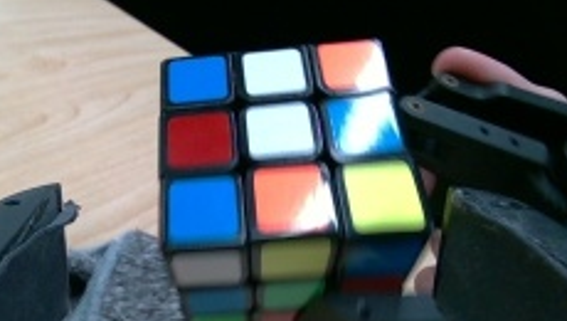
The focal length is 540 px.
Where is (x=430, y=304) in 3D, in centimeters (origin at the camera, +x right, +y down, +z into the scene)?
(3.7, 3.8, 14.3)

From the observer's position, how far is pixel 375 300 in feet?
0.450

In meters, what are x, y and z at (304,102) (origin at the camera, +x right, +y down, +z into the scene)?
(0.005, -0.015, 0.145)

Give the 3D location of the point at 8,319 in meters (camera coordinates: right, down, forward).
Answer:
(-0.040, 0.023, 0.071)

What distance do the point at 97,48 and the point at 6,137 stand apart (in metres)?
0.199

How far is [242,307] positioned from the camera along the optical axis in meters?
0.138

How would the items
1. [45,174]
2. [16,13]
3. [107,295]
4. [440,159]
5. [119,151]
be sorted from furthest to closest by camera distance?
1. [16,13]
2. [119,151]
3. [45,174]
4. [107,295]
5. [440,159]

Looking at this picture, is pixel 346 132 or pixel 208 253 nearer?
pixel 208 253

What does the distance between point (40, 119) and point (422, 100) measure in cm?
28.4

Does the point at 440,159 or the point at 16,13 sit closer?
the point at 440,159

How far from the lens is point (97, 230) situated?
0.303 meters

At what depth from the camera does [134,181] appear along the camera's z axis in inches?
14.22

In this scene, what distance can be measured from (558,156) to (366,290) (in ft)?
0.314

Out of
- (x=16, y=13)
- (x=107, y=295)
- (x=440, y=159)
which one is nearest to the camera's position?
(x=440, y=159)

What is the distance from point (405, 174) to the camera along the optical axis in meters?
0.130

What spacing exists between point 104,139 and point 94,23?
225 millimetres

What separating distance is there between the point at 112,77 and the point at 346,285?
0.395 m

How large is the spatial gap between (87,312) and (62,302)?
13.9cm

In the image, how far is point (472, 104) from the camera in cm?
19.8

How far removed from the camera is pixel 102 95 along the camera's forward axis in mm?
441

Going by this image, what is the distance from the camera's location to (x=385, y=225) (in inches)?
4.56

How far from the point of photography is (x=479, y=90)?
0.201m

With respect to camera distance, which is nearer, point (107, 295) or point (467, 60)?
point (107, 295)
